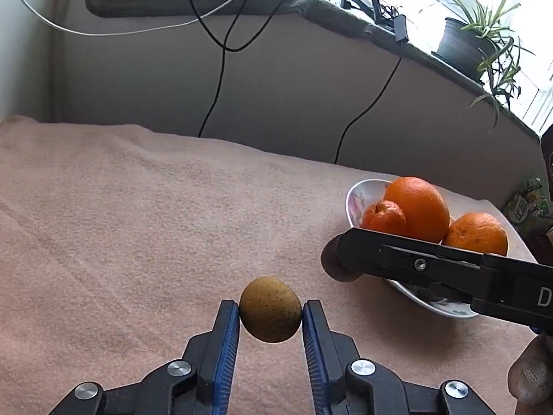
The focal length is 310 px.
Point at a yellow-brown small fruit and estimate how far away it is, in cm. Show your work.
Pixel: (270, 304)
Edges: (242, 292), (297, 329)
Apparent size = sqrt((297 - 242)**2 + (329 - 292)**2) = 66 px
Physical size ~ 2.6 cm
Depth = focal length * physical size / apparent size = 310 * 2.6 / 66 = 12.2 cm
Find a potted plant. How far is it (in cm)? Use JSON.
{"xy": [483, 28], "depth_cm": 43.7}
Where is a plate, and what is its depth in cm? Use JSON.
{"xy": [365, 193], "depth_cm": 31.1}
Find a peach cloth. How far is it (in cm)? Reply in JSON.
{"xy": [70, 254], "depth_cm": 18.3}
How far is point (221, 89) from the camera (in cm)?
42.6
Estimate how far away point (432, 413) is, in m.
0.062
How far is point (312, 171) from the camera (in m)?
0.358
